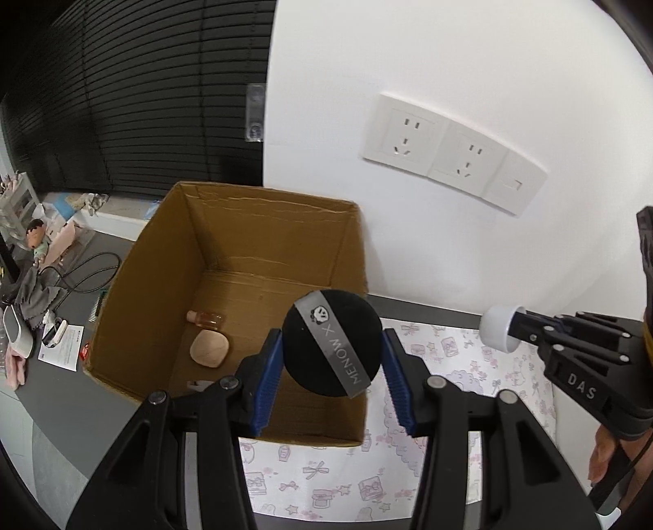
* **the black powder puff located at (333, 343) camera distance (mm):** 102
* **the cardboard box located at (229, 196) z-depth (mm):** 314
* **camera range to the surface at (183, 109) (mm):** 256
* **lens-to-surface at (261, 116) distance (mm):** 239
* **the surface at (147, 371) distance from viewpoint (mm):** 243
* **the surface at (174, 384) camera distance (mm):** 302
